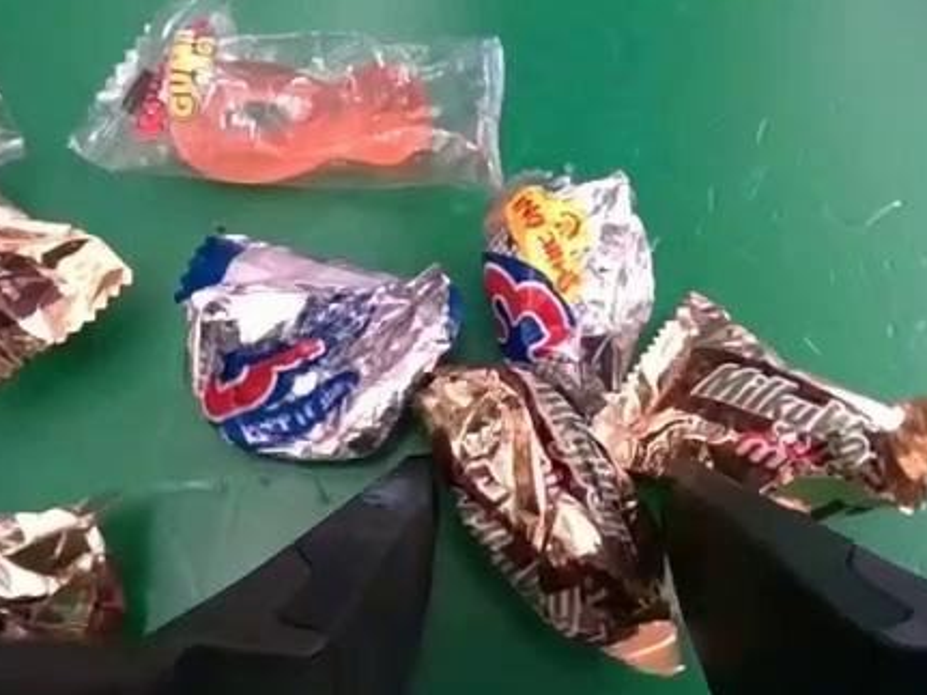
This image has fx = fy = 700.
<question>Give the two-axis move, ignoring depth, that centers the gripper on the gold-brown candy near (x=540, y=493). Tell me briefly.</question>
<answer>I'd say 0.2 inches to the left and 0.4 inches up.</answer>
